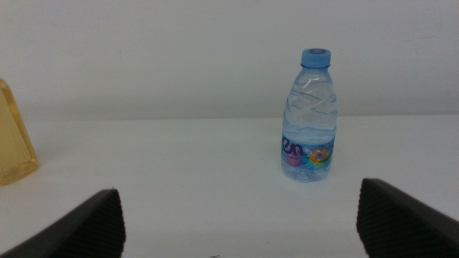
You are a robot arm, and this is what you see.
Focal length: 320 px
(1) Plotting raw top-origin pixel (x, y) centers on a standard y-up chart, which point sits nearer the chart's top, the yellow bottle at 18,157 or the blue cap at 316,56?
Solution: The yellow bottle
(2) Does the left side of the frame lie nearer to the blue cap at 316,56 than the right side does?
Solution: No
(3) If a vertical line through the gripper splits the frame and I delete the piece holding the yellow bottle at 18,157, is it the right or left piece that gets deleted?
Solution: Left
(4) After the wrist spins the camera 180 degrees about its viewing axis, where does the yellow bottle at 18,157 appear, left or right?
Solution: Right
(5) Reading the camera's view from left to right, is the gripper reached before the blue cap at 316,56?
Solution: Yes
